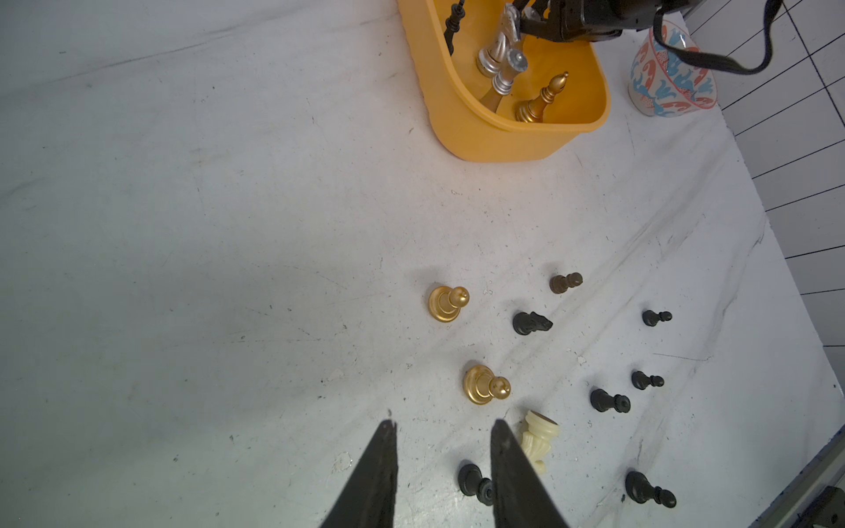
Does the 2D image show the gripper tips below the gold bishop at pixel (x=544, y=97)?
yes
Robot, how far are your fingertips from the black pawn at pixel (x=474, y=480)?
127 mm
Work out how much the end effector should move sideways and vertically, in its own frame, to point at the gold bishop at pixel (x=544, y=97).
99 mm to the right, 93 mm up
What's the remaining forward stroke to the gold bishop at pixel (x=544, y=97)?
248 mm
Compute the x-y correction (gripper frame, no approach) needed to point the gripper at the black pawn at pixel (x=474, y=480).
24 mm to the right, 114 mm down
